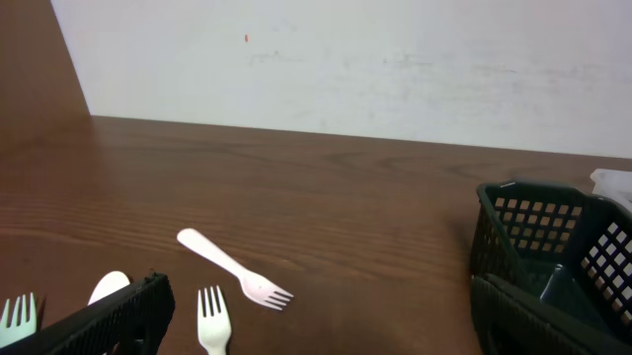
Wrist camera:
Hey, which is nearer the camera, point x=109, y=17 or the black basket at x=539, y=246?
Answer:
the black basket at x=539, y=246
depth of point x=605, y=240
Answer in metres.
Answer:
0.301m
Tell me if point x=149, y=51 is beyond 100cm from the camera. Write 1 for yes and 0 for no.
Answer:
0
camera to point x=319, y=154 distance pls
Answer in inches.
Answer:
21.5in
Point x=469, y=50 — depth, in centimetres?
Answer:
51.9cm
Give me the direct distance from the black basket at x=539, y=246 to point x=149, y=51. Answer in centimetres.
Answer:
66.6cm
